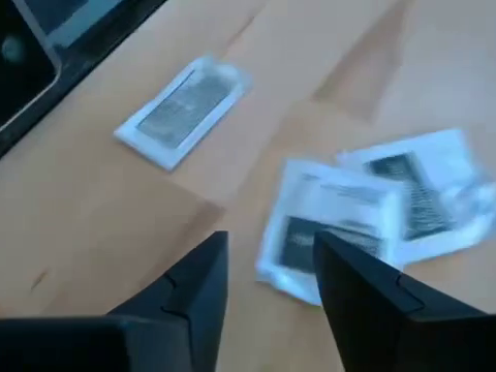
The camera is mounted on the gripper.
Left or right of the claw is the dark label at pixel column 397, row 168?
Right.

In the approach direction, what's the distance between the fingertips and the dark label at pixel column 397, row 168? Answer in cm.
4.2 cm.

